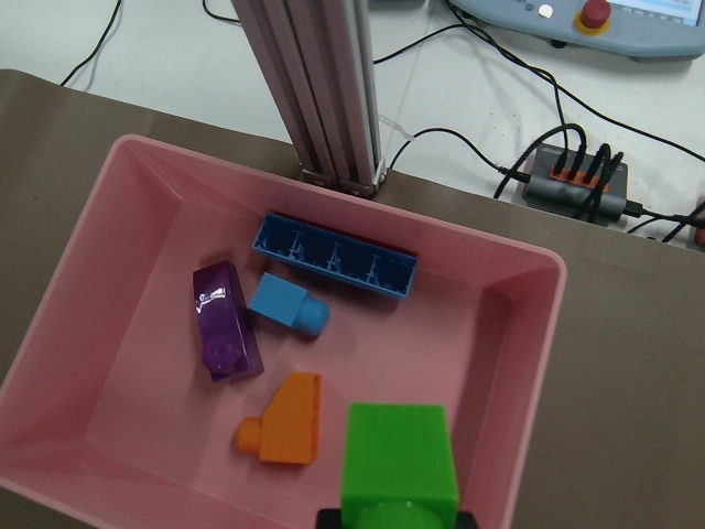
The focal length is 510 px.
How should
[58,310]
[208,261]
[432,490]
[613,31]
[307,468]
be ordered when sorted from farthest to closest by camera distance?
[613,31], [208,261], [307,468], [58,310], [432,490]

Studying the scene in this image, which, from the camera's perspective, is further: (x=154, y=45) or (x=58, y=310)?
(x=154, y=45)

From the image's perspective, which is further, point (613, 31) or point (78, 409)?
point (613, 31)

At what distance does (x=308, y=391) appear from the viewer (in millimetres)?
376

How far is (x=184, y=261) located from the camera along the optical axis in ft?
1.46

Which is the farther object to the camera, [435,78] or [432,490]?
[435,78]

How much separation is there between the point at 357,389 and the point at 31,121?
411mm

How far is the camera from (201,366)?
421mm

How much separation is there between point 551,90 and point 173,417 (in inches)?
20.19

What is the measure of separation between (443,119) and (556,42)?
0.16 metres

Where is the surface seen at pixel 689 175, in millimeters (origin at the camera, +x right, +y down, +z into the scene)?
(352, -91, 533)

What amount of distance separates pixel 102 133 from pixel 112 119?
0.056 feet

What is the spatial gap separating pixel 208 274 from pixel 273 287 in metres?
0.06

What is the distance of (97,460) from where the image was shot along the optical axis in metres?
0.39

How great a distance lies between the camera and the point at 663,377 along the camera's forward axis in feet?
1.27

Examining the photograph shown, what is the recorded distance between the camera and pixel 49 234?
0.47m

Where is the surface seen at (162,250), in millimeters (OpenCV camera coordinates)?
(-169, -11, 449)

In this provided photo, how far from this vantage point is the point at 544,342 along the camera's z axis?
1.000ft

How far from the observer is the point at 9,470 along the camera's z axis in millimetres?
326

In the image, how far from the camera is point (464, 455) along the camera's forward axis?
38.5 centimetres

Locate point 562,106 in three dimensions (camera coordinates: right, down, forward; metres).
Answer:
(0.232, -0.174, 0.566)

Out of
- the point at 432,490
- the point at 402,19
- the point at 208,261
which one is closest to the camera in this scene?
the point at 432,490

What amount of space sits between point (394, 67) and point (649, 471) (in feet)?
1.56
